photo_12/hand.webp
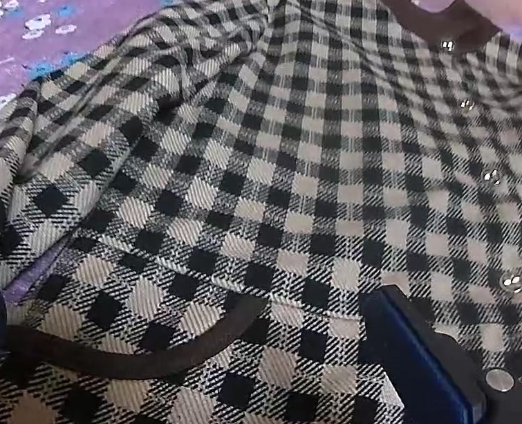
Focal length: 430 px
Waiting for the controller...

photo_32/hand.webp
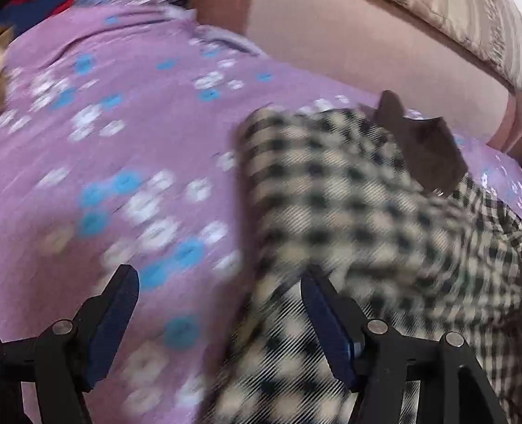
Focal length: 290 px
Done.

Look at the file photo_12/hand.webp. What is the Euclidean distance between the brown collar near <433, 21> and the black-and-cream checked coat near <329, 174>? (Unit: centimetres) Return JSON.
{"answer_cm": 28.4}
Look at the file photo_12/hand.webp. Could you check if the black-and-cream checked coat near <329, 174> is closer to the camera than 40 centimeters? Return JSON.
{"answer": true}
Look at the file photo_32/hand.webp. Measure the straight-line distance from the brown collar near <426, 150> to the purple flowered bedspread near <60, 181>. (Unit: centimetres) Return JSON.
{"answer_cm": 42.7}
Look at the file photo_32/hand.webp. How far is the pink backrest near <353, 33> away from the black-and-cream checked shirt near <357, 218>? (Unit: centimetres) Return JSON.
{"answer_cm": 36.0}
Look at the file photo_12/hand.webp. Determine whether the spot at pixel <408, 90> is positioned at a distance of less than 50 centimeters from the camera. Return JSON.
{"answer": true}
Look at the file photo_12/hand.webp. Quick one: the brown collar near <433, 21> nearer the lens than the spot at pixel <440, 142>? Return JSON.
{"answer": false}
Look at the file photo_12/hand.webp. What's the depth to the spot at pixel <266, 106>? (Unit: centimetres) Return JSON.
{"answer_cm": 27.6}
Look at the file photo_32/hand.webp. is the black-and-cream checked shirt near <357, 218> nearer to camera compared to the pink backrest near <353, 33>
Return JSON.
{"answer": true}
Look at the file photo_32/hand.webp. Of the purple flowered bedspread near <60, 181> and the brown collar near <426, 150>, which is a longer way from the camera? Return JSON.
{"answer": "brown collar"}
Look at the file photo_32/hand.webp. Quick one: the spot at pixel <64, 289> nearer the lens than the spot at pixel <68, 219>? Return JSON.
{"answer": true}
